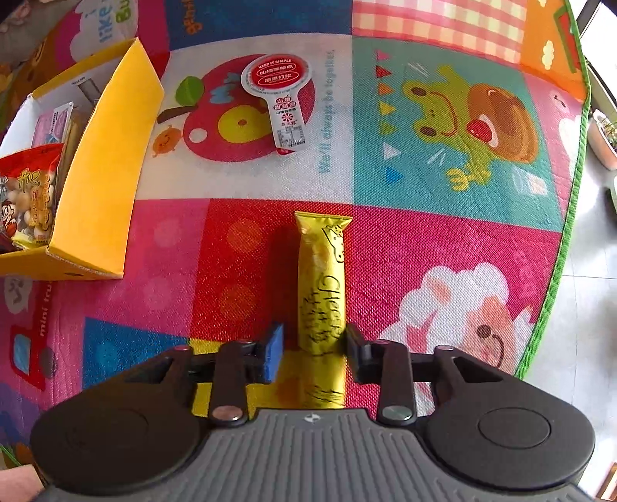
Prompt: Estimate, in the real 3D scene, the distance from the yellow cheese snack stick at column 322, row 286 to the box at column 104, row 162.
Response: 0.166 meters

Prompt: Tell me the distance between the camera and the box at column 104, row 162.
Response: 0.149 meters

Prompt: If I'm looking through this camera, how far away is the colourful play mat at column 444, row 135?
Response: 0.201 meters

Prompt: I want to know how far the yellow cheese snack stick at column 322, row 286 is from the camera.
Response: 0.134 meters

